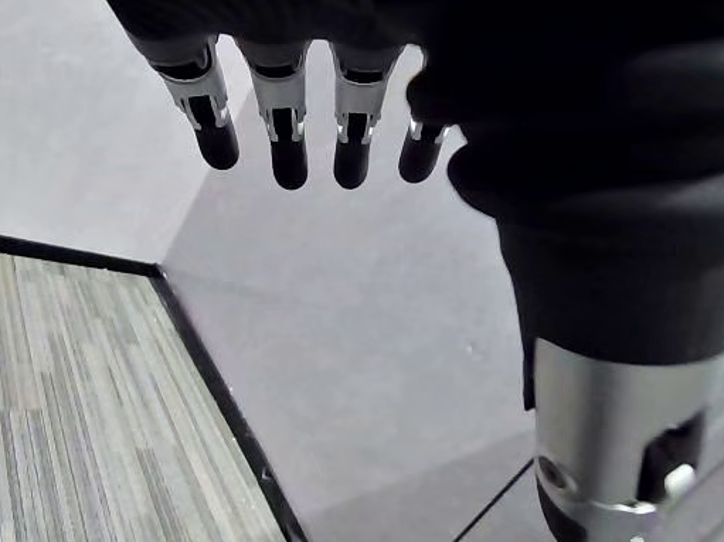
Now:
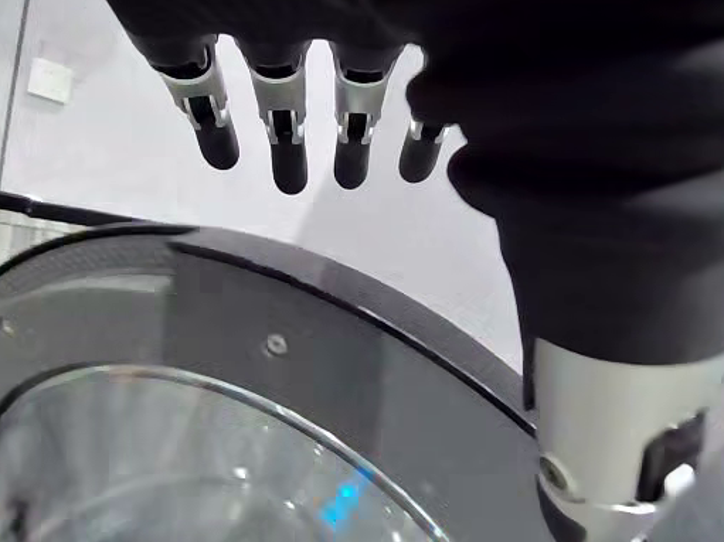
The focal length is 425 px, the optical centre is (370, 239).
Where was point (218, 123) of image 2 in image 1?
on the gripper
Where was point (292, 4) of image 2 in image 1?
on the gripper
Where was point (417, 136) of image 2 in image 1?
on the gripper
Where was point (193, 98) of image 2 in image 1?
on the gripper
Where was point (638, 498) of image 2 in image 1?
on the gripper
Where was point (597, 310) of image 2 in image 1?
on the gripper
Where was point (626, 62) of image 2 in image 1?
on the gripper
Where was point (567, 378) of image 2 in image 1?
on the gripper
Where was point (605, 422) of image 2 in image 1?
on the gripper
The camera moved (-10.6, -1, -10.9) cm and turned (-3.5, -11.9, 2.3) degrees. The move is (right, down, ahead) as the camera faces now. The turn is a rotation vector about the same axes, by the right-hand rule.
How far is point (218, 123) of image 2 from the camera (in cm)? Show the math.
Same point in image 1: it moves with the camera, so can't triangulate
Estimated depth ~ 15.6 cm
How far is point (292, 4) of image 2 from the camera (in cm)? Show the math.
Same point in image 1: it moves with the camera, so can't triangulate
Estimated depth ~ 6.3 cm
